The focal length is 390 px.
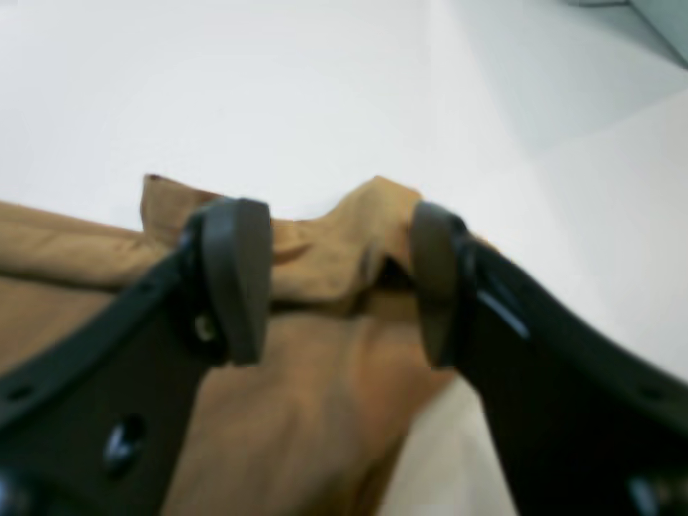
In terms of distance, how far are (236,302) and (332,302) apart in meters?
0.092

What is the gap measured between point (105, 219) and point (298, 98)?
0.144 m

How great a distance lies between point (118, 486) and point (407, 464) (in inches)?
4.70

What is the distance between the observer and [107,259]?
0.185 meters

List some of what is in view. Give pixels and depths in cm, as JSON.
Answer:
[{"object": "cloth", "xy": [309, 357], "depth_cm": 17.5}]

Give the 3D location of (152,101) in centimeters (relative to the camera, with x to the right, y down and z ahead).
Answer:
(-12.8, -10.5, 26.1)

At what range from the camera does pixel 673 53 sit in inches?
12.26

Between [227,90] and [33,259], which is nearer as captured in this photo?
[33,259]

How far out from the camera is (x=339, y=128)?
0.254 m

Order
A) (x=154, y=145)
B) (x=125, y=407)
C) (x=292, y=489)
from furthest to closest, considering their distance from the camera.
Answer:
(x=154, y=145) → (x=292, y=489) → (x=125, y=407)

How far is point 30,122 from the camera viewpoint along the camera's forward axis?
0.246 meters

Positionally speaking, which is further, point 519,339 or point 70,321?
point 70,321

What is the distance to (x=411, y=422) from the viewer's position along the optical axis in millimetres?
163

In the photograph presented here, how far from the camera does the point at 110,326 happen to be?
6.9 cm

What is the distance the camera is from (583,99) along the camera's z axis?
279 mm

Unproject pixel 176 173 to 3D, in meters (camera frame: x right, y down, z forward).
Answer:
(-0.098, -0.050, 0.230)

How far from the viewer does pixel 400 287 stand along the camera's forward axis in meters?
0.181

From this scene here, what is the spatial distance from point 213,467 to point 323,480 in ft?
0.140
